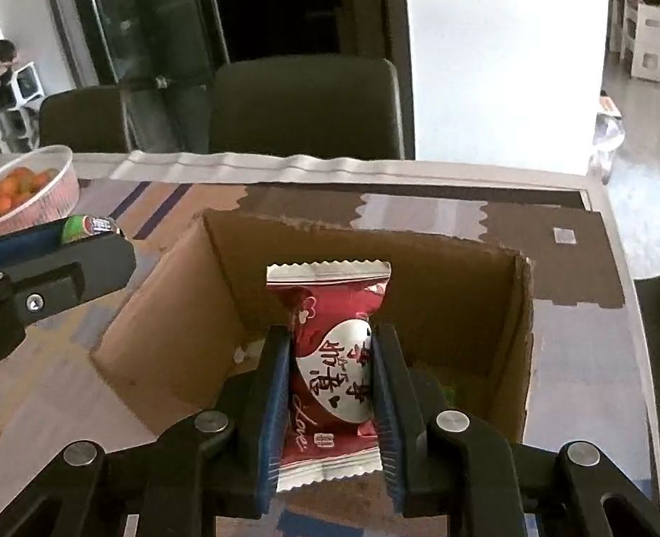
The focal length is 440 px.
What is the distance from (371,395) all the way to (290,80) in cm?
73.0

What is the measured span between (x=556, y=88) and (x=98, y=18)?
1.897m

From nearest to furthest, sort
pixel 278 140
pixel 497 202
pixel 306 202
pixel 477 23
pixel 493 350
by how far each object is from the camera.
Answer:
pixel 493 350
pixel 497 202
pixel 306 202
pixel 278 140
pixel 477 23

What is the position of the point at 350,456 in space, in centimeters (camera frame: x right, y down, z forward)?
(0.5, 5.1, 11.1)

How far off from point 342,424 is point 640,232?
183.1 cm

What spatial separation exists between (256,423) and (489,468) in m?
0.044

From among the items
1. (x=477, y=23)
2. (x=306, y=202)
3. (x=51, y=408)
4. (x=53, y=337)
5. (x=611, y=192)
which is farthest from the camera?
(x=611, y=192)

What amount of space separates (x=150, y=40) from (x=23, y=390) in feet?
5.550

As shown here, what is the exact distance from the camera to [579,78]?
1077 millimetres

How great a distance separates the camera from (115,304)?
0.480 m

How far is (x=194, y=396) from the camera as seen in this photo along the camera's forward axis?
338 millimetres

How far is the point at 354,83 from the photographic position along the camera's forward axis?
701 millimetres

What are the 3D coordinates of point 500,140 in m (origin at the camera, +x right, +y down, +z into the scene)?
(0.558, -0.404, 1.310)

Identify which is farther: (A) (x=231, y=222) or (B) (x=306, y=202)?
(B) (x=306, y=202)

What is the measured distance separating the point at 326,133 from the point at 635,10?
3.186 meters

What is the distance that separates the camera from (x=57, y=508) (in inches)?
2.22

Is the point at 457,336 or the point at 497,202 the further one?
the point at 497,202

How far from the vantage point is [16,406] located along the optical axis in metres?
0.377

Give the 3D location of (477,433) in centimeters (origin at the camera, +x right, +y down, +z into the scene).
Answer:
(2.7, 3.1, 7.5)

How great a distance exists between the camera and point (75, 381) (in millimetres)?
401

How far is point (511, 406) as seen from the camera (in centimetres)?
21.0

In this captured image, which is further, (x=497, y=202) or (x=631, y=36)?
(x=631, y=36)

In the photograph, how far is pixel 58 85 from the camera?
175.3cm
